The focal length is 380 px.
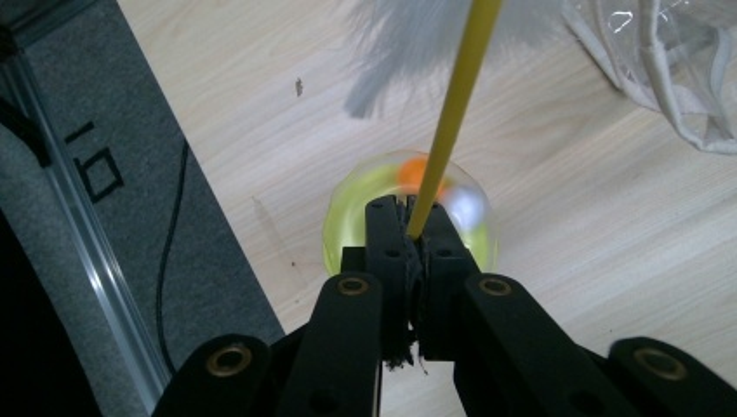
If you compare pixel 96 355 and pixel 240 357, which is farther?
pixel 96 355

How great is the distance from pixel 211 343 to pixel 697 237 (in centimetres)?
35.6

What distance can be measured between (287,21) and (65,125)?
1.100m

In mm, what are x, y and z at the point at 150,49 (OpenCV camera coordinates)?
(-202, -148, 346)

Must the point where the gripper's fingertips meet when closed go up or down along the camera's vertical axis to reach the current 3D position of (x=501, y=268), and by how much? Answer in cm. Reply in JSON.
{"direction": "down", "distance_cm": 4.0}

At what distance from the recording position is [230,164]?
33.3cm

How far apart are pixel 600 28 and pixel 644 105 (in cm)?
6.9

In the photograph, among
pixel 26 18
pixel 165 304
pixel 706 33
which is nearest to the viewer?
pixel 706 33

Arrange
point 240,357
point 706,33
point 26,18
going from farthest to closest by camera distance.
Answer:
1. point 26,18
2. point 706,33
3. point 240,357

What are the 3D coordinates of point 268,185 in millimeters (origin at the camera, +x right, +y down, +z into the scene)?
(-87, -21, 328)

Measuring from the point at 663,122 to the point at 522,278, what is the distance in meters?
0.162

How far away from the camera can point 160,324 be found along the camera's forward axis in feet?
3.391

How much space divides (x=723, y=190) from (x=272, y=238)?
0.358 meters

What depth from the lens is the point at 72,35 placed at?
1086 mm

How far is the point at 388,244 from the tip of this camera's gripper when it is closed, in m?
0.021

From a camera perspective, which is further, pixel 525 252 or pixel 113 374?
pixel 113 374

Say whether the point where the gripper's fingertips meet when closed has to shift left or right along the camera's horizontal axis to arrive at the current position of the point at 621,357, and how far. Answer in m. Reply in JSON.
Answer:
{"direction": "right", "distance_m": 0.030}

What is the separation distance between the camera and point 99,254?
1.051m

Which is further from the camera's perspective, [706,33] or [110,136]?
[110,136]

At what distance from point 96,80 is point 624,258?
1315 mm

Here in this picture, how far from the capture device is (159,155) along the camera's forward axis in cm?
103.8

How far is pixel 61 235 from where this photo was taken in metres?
1.066

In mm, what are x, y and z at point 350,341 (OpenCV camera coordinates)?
(-3, 21, 59)

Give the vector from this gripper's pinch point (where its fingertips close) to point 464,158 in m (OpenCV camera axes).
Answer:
(0.069, -0.048, 0.194)

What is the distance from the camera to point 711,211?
0.284 meters

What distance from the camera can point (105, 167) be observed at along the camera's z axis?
1059mm

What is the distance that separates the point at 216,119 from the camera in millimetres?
336
